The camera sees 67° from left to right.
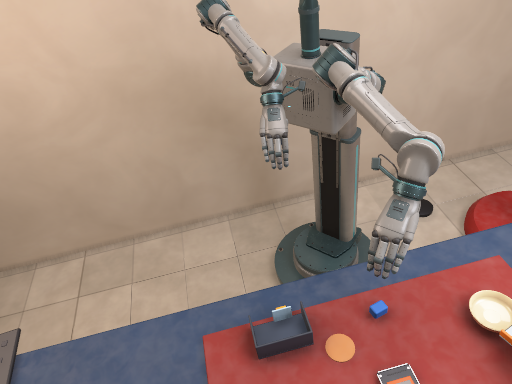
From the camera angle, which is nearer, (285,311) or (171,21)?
(285,311)

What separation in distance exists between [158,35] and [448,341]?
5.161ft

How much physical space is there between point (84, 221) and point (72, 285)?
0.365 meters

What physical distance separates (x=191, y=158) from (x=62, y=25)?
33.76 inches

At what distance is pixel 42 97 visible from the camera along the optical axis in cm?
176.4

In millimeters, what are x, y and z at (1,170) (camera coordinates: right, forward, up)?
(-1274, 1944, 108)

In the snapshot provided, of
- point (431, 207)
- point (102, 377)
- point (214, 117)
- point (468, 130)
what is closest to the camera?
point (102, 377)

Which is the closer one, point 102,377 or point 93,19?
point 102,377

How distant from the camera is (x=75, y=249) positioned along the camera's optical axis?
2371mm

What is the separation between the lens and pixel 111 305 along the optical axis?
206.0cm

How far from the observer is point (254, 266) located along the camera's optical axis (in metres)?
2.123

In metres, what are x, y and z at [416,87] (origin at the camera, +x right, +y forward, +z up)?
(0.891, 2.156, 0.580)

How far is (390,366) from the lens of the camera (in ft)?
2.916

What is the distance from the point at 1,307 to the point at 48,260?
34.4 cm

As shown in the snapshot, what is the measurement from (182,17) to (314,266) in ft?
4.228

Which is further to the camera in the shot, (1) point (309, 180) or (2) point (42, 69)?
(1) point (309, 180)

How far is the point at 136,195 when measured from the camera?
221.4 cm

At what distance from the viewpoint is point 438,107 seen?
227.6cm

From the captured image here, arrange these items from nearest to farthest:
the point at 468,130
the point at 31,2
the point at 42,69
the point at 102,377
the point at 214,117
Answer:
the point at 102,377
the point at 31,2
the point at 42,69
the point at 214,117
the point at 468,130

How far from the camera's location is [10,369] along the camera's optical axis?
1.010m

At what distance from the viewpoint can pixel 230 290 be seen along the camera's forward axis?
2.027 metres

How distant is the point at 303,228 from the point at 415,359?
134.3 cm

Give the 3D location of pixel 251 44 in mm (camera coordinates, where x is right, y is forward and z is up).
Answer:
(-12, 1071, 407)
